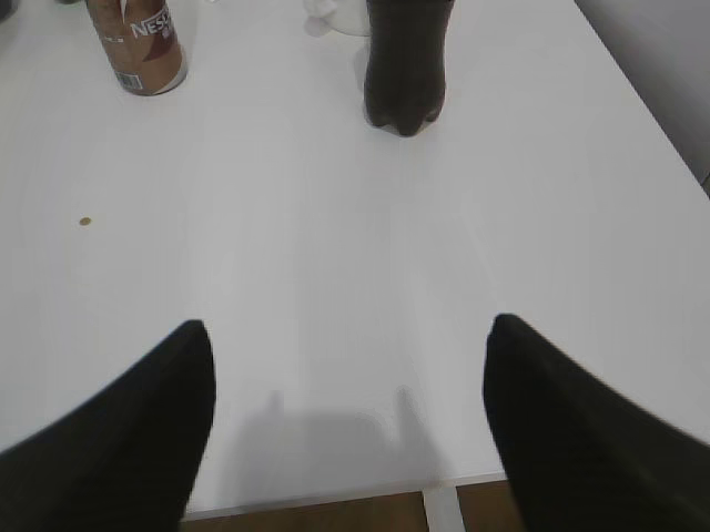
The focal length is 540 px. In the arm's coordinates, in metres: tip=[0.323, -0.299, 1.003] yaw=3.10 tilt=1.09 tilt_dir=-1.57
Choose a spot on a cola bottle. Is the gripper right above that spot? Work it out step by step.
Cola bottle: at (405, 80)
Spot straight below the gripper: (379, 526)
Offset right in the picture ≈ 0.033 m
Offset up in the picture ≈ 0.264 m
Picture right, in the arm's axes = (cos(yaw), sin(yaw)) = (cos(3.10), sin(3.10)) = (-0.999, 0.042)
Picture up, in the arm's axes = (-sin(yaw), cos(yaw)) = (-0.042, -0.999)
Move = offset right × picture right + offset up × picture up = 0.033 × (-0.999, 0.042) + 0.264 × (-0.042, -0.999) = (-0.044, -0.262) m
Goal = tip + move = (0.323, -0.299) + (-0.044, -0.262) = (0.279, -0.561) m
Distance to move = √((-0.044)² + (-0.262)²) = 0.266 m
Lined up (within 0.02 m)? 0.266 ≥ 0.02, so no
